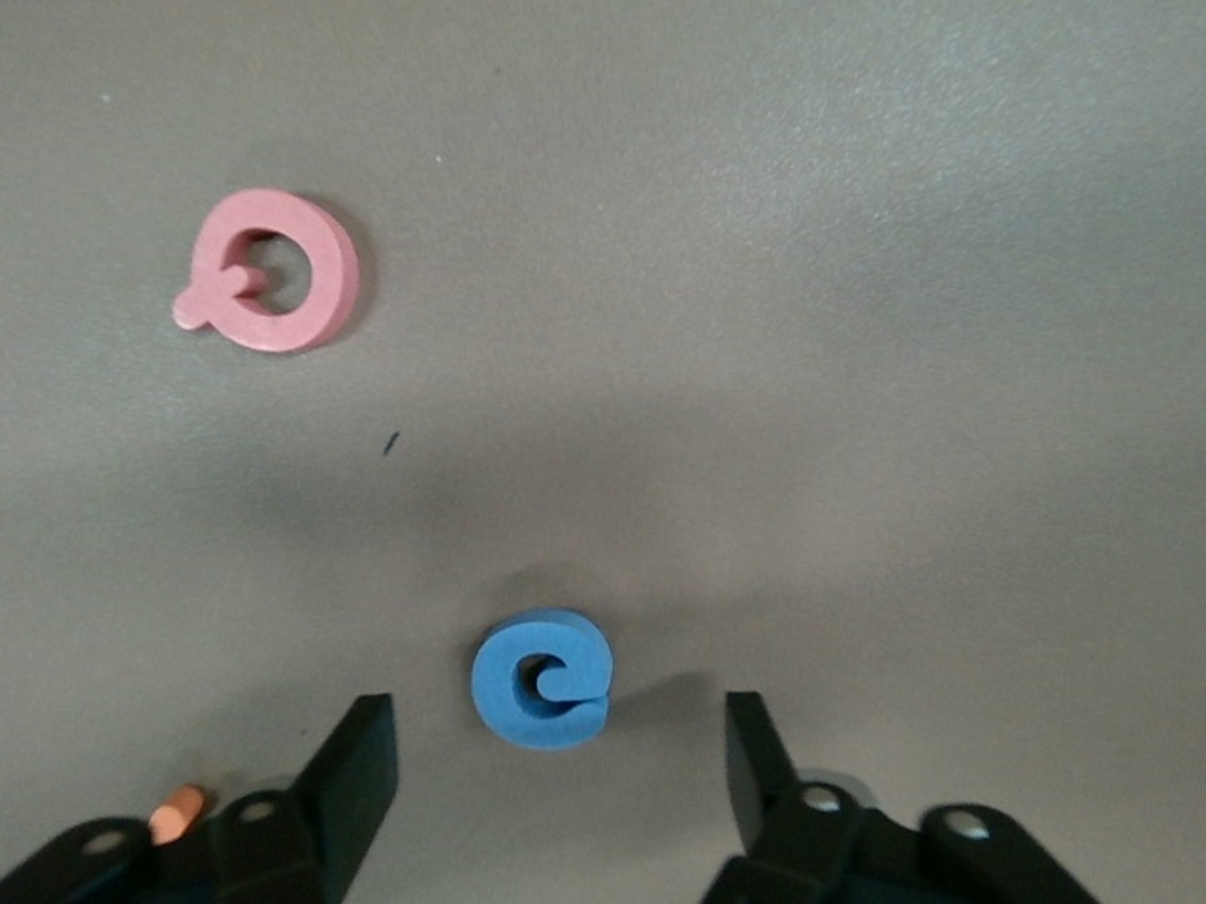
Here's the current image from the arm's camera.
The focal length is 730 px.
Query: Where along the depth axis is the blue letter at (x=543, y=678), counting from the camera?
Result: roughly 0.163 meters
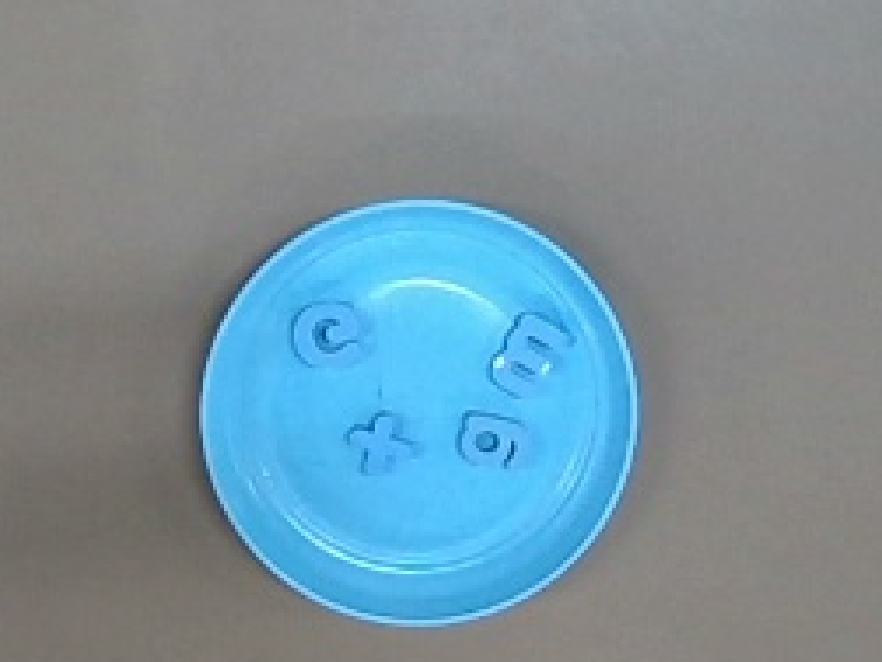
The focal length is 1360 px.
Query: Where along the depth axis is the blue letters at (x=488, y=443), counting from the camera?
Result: roughly 0.631 meters
